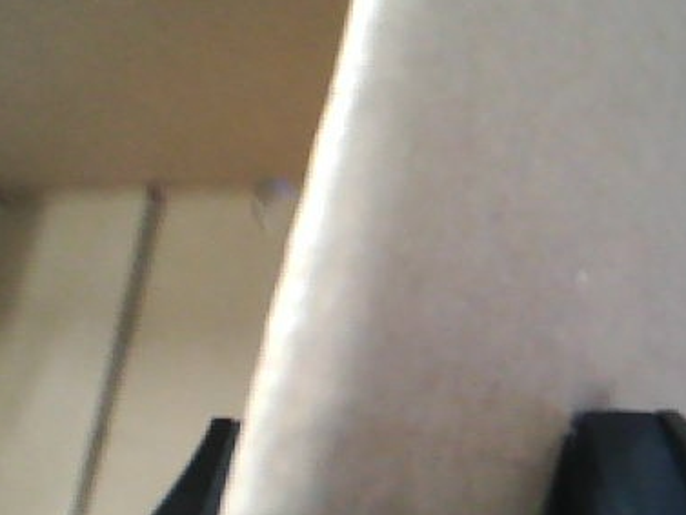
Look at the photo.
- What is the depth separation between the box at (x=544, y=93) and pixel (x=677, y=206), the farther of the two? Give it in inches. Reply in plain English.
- The front-to-back separation from the box at (x=544, y=93) back to pixel (x=677, y=206) is 1.4 in.
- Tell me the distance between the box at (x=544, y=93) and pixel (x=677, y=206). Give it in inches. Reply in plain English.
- A straight line from the box at (x=544, y=93) to pixel (x=677, y=206) would be 1.8 in long.
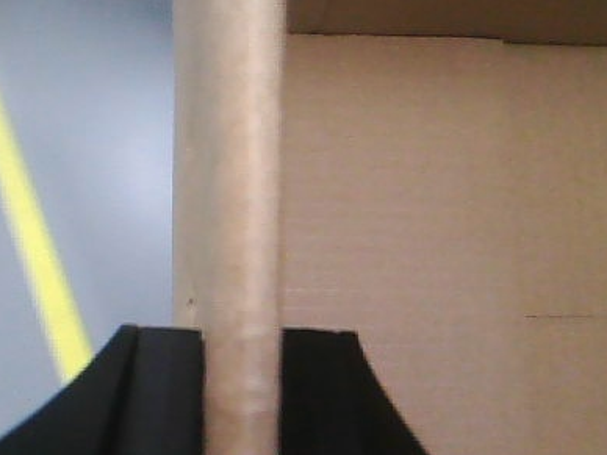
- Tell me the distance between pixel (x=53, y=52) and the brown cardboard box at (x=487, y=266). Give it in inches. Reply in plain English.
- A straight line from pixel (x=53, y=52) to the brown cardboard box at (x=487, y=266) would be 66.3 in long.
